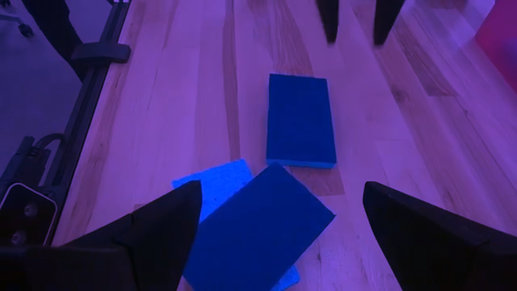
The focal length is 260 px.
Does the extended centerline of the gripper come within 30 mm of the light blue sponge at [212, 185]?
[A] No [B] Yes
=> [A] No
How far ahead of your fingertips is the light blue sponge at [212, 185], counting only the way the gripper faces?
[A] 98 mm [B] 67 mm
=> [A] 98 mm
